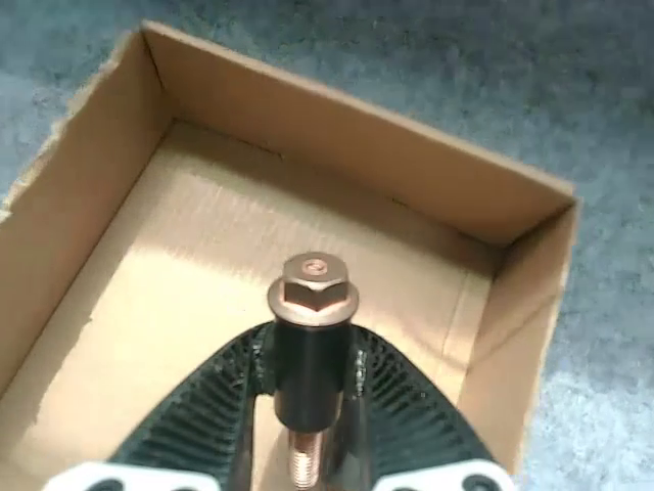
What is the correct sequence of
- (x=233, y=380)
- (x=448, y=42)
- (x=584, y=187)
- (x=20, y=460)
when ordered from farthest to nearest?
(x=448, y=42), (x=584, y=187), (x=20, y=460), (x=233, y=380)

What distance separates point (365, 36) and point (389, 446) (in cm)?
20.0

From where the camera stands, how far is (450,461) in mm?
79

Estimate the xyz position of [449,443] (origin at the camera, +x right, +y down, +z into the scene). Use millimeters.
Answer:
(20, 36, 84)

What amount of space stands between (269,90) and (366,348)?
0.096m

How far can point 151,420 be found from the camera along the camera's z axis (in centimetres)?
8.6

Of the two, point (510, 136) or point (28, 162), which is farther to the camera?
point (510, 136)

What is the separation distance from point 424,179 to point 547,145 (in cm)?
8.0

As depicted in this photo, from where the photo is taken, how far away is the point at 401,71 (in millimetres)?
221

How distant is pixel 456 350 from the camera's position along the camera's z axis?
0.178 m

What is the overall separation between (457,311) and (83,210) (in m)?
0.143

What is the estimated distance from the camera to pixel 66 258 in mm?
161

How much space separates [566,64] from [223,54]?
17.3 centimetres

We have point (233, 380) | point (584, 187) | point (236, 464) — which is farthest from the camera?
point (584, 187)

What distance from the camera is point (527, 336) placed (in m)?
0.143

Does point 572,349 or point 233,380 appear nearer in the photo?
point 233,380

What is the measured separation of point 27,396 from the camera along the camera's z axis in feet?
0.519

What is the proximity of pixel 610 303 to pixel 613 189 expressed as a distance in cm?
5.3

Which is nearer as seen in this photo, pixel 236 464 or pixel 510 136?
pixel 236 464

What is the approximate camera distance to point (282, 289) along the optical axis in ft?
0.358

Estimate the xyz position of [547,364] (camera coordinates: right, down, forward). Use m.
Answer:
(0.081, 0.046, 0.180)

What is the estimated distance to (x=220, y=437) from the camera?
8.4cm

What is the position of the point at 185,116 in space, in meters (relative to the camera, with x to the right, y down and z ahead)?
(-0.064, -0.055, 0.195)
